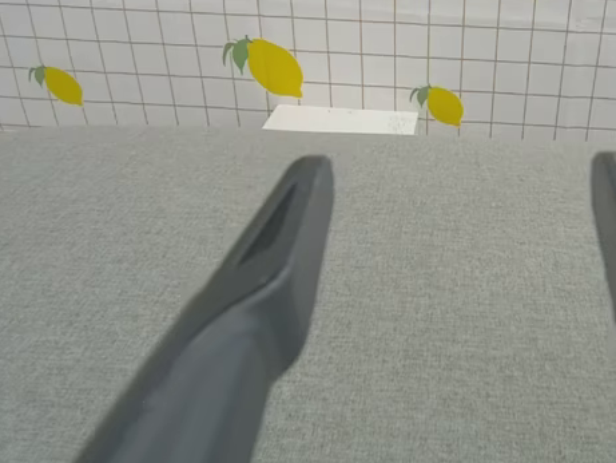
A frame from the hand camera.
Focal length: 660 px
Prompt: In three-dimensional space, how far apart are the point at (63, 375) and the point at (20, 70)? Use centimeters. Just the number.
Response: 89.5

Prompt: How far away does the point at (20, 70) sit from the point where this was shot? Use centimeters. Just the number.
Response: 106.0

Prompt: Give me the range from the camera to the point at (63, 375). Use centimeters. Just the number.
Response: 29.2

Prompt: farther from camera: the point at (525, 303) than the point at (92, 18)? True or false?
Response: false

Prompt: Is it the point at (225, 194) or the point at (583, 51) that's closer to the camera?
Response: point at (225, 194)

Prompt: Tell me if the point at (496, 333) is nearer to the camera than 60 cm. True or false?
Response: true

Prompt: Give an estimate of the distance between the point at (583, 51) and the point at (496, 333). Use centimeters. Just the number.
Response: 69.9

